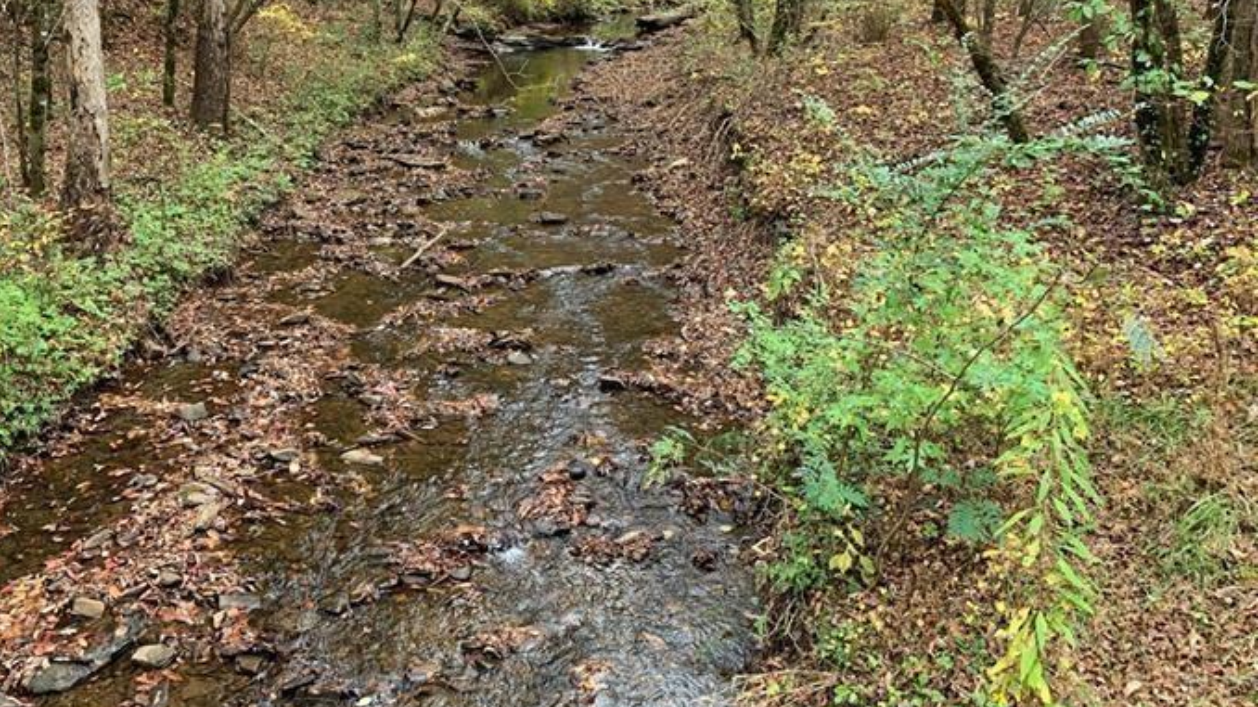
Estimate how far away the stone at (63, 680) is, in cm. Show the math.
Endpoints: (24, 681), (94, 672)
Actual span ≈ 39.2 cm
Span in pixels = √((94 − 24)² + (681 − 672)²) = 71 px
Focal length ≈ 910 px
Depth = focal length × actual span / span in pixels = 910 × 39.2 / 71 = 502.4 cm
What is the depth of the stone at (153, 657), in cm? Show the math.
Endpoints: (130, 656), (175, 656)
Actual span ≈ 26.1 cm
Span in pixels = 175 − 130 = 45 px
Depth = focal length × actual span / span in pixels = 910 × 26.1 / 45 = 527.8 cm
